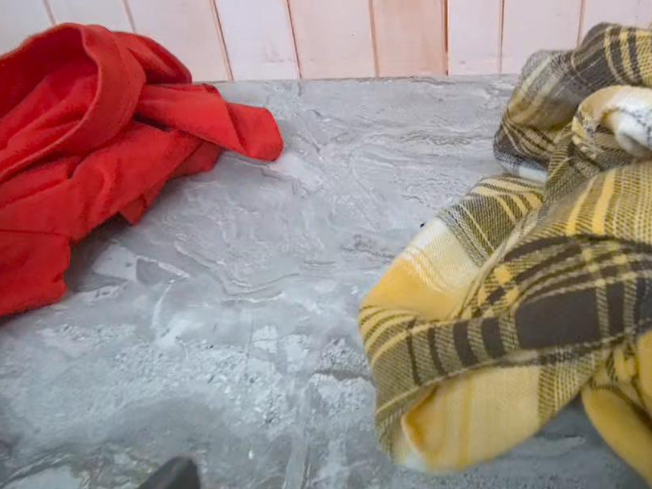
closer one? the spot at pixel column 44, row 34 / the spot at pixel column 253, row 327
the spot at pixel column 253, row 327
Quick sanity check: the red garment at column 44, row 173 more than 30 in out from the camera? Reply YES or NO.
NO
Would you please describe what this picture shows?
A crumpled red cloth item lies on the left and a crumpled yellow, dark and white plaid one on the right, on a grey marbled surface in front of pale pinkish panelling.
Find which of the spot at pixel column 531, row 92 and the spot at pixel column 419, row 171 lies farther from the camera.
the spot at pixel column 419, row 171
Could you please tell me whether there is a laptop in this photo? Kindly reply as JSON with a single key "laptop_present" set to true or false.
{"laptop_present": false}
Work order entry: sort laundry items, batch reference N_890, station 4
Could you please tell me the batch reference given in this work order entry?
N_890
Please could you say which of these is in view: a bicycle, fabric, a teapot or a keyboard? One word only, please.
Fabric
Depth of the spot at pixel column 617, row 59 from the viewer?
6.4 in
